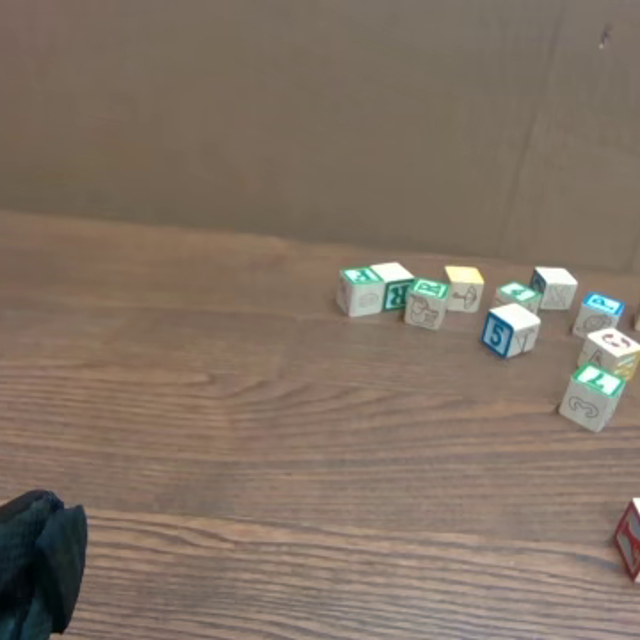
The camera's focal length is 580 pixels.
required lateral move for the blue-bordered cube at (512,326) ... right
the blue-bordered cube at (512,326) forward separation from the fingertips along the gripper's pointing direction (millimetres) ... 326
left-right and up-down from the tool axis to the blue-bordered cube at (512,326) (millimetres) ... 124 to the right, 125 down
